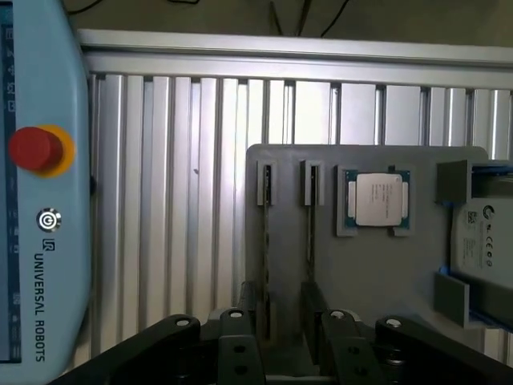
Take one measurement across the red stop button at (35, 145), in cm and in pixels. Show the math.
Actual span ≈ 2.9 cm
Endpoints: (35, 127), (35, 171)
Span in pixels = 171 - 127 = 44 px
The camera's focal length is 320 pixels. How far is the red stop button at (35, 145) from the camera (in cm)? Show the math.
Depth = focal length × actual span / span in pixels = 320 × 2.9 / 44 = 21.1 cm
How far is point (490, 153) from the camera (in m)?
0.277
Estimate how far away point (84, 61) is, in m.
0.240
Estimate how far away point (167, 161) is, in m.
0.270
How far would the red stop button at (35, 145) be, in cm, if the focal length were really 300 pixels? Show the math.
Depth = focal length × actual span / span in pixels = 300 × 2.9 / 44 = 19.8 cm
